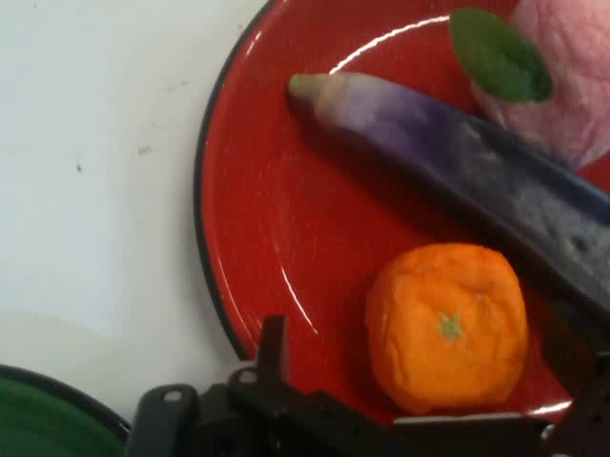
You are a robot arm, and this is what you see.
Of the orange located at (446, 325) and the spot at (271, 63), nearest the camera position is the orange located at (446, 325).
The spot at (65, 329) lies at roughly 243 millimeters from the camera.
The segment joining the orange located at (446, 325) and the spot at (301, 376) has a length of 59 millimeters.
